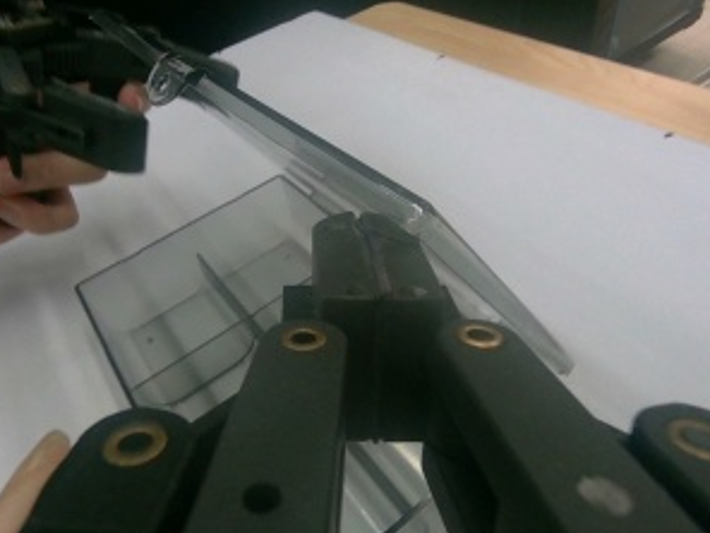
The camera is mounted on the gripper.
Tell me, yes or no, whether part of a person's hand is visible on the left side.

Yes, fingers are visible.

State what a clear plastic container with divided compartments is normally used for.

Storing and sorting small items

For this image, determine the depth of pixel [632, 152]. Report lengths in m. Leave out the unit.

0.336

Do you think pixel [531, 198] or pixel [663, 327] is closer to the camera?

pixel [663, 327]

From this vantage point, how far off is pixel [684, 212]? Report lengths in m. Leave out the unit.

0.294

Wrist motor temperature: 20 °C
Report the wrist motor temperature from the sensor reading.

20 °C

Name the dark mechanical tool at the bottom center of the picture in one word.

Gripper

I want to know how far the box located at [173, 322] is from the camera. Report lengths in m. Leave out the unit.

0.277

